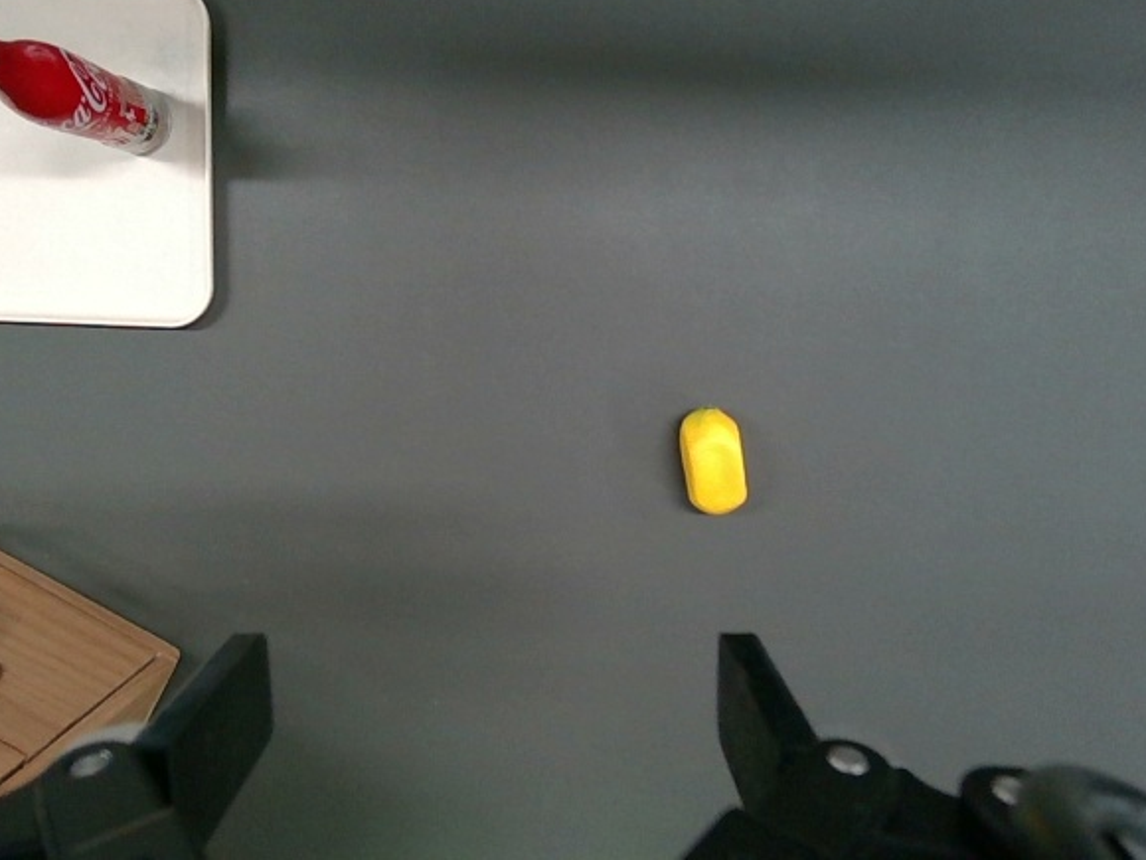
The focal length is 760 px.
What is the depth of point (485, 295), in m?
0.599
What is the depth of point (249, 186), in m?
0.599
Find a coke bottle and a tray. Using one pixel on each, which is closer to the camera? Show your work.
Coke bottle: at (46, 86), depth ≈ 47.0 cm
Tray: at (50, 226), depth ≈ 61.0 cm
Compare the depths: 47.0 < 61.0
Closer: coke bottle
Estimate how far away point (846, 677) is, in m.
0.622
